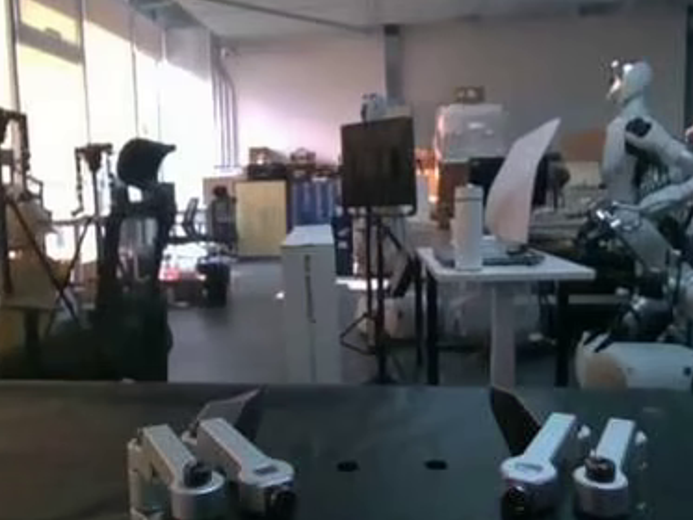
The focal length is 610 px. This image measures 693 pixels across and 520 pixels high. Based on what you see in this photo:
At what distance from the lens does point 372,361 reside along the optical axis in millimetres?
3491

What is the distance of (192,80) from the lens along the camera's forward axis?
26.308ft

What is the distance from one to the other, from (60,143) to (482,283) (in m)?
6.191

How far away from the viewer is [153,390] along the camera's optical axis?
0.653 metres

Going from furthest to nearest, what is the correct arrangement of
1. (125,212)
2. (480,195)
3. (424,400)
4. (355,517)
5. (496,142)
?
(496,142) → (125,212) → (480,195) → (424,400) → (355,517)

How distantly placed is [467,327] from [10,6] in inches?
201.96

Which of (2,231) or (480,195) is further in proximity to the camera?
(2,231)

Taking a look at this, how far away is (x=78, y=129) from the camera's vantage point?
6.781 m

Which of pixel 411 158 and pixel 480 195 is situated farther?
pixel 411 158

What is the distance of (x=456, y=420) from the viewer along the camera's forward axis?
56.3 cm

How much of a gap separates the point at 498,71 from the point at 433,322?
21.052ft

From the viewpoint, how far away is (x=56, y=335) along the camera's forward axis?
200.6 centimetres

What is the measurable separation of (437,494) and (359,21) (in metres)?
8.139

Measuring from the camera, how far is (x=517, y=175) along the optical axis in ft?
8.441

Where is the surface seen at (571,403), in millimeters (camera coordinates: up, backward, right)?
(-140, -594, 219)

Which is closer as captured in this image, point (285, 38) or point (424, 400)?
point (424, 400)

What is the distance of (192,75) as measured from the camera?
801.0 cm

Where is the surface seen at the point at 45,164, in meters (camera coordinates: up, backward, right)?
(0.969, -6.192, -3.054)

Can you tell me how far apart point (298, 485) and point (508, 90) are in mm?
8115

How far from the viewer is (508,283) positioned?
1481mm

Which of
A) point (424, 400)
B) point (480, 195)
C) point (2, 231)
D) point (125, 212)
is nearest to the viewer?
point (424, 400)

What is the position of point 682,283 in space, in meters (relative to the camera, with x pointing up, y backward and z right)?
(-0.056, -1.450, 0.803)

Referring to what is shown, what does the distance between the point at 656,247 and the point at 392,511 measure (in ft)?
8.279
